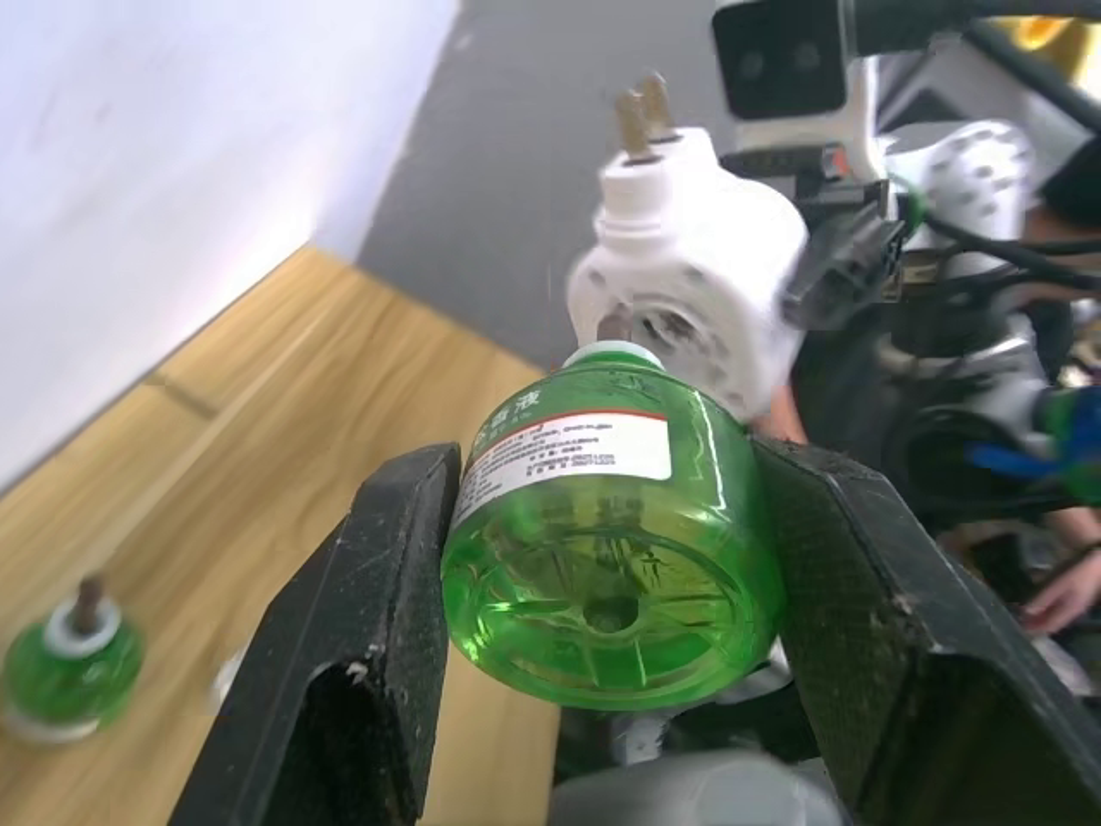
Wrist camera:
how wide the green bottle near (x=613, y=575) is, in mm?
The estimated width of the green bottle near (x=613, y=575) is 41 millimeters.
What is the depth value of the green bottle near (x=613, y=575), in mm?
The depth of the green bottle near (x=613, y=575) is 81 millimeters.
